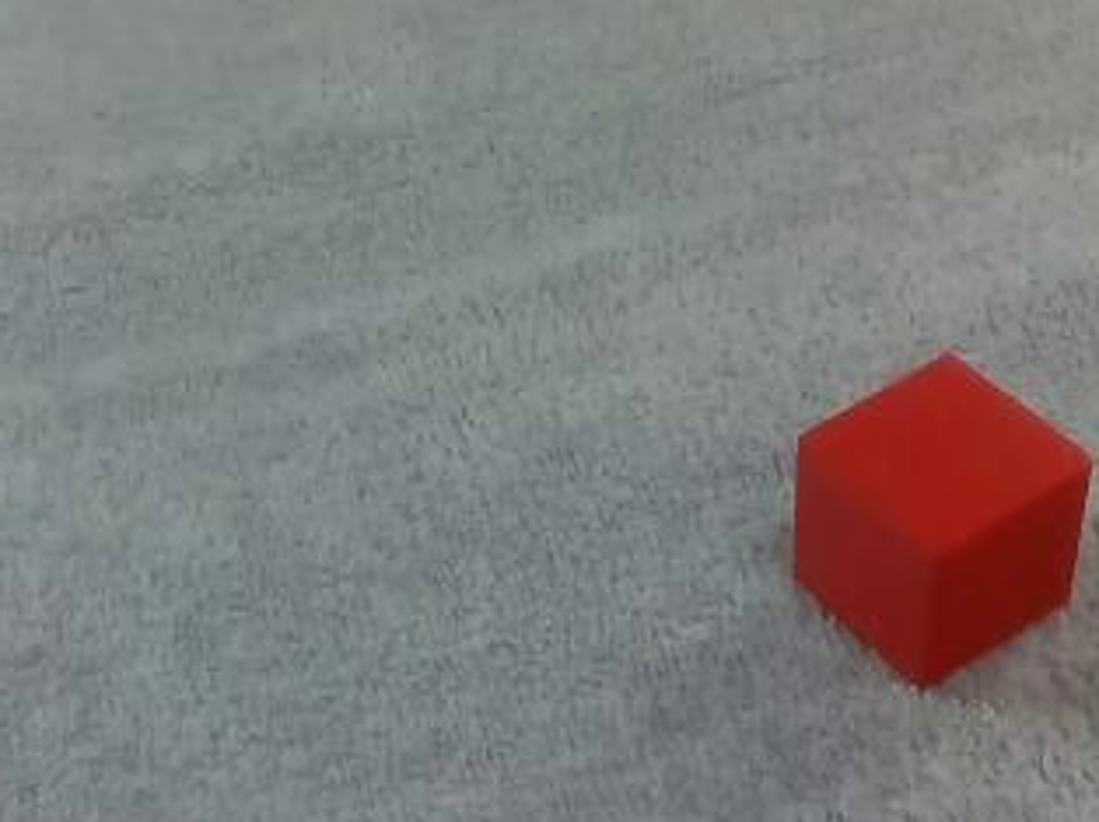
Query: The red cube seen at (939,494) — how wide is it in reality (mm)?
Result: About 58 mm.
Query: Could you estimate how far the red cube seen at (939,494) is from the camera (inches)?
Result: About 15.3 in.
